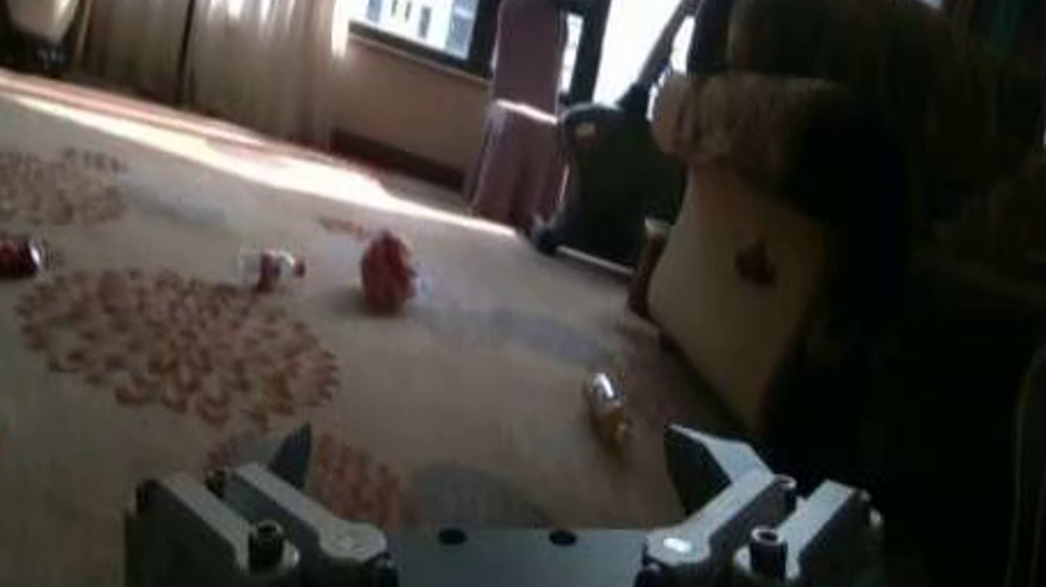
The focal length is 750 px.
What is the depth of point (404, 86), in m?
4.07
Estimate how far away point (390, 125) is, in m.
4.08
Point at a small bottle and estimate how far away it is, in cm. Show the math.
Pixel: (604, 397)
Endpoints: (595, 374), (619, 446)
Size in pixels = √((619 - 595)² + (446 - 374)²) = 76 px
True size ≈ 16.5 cm
Depth = focal length · true size / size in pixels = 750 · 16.5 / 76 = 162.8 cm
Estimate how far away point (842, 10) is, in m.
2.12
